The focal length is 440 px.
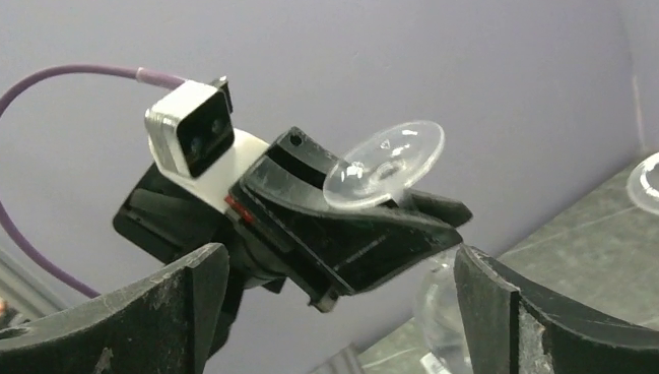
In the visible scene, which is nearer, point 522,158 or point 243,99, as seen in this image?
point 243,99

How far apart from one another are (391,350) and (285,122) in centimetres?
43.3

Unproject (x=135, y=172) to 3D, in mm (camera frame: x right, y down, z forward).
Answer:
(-267, -20, 627)

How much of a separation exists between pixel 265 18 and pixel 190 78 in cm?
13.0

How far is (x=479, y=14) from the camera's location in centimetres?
67.8

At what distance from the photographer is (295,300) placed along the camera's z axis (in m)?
0.759

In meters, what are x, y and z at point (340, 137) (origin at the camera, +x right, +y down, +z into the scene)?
(0.018, -0.075, 0.683)

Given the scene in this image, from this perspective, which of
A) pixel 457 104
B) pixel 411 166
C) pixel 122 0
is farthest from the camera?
pixel 457 104

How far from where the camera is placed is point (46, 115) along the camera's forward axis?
1.908 feet

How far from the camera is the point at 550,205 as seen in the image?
2.714 ft

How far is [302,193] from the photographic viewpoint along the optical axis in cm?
25.0

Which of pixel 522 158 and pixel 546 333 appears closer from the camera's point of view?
pixel 546 333

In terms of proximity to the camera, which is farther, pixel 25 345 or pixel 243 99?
pixel 243 99

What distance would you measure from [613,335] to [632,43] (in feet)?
2.919

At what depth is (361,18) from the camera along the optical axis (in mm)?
637

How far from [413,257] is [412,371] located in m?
0.535

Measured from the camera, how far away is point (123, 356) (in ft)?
0.275

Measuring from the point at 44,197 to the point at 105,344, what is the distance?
63.1 centimetres

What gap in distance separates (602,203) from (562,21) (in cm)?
33.2

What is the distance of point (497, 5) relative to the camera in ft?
2.233

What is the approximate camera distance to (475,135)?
742 millimetres

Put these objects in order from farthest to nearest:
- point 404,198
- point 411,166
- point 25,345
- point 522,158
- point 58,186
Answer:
point 522,158 → point 58,186 → point 404,198 → point 411,166 → point 25,345

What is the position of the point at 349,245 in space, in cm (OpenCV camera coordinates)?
(1.2, 3.4, 25.5)
